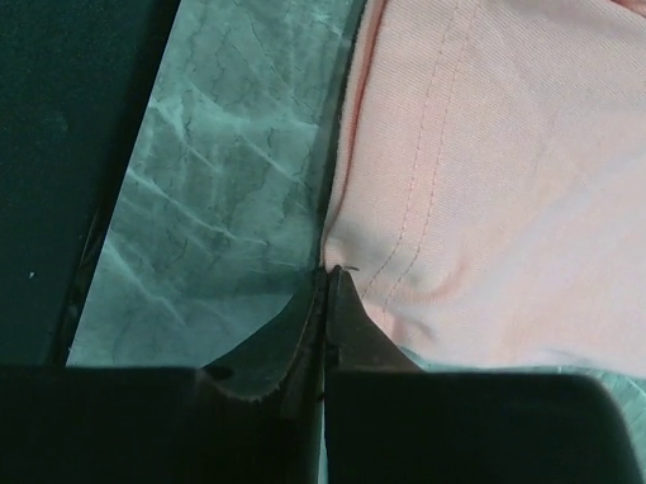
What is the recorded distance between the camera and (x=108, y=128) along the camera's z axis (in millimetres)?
120

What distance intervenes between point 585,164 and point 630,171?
1.9 cm

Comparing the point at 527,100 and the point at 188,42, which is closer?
the point at 188,42

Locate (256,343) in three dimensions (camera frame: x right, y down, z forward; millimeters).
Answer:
(-12, 18, 92)

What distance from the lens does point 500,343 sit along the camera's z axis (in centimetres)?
17.0

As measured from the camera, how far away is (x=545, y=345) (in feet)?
0.582

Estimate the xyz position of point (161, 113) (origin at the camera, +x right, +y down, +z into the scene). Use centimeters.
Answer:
(-3.9, -3.1, 12.2)

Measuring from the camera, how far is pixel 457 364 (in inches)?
6.61

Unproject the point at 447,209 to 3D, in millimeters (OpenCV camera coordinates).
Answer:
(36, -9, 144)

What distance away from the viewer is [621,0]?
12.9 centimetres

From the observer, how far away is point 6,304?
13.2 centimetres

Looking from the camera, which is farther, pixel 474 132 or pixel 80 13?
pixel 474 132

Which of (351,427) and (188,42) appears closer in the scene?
(351,427)

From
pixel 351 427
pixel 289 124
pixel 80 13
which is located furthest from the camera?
pixel 289 124

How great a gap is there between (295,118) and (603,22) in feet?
0.292

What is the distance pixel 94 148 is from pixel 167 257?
3.4 cm

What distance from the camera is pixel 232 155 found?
0.130 meters

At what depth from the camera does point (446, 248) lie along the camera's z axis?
5.81 inches

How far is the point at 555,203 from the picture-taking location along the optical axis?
0.155 meters

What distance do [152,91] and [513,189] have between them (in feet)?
0.344

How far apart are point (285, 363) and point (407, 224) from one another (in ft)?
0.232

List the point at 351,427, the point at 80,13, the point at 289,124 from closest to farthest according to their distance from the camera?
1. the point at 351,427
2. the point at 80,13
3. the point at 289,124
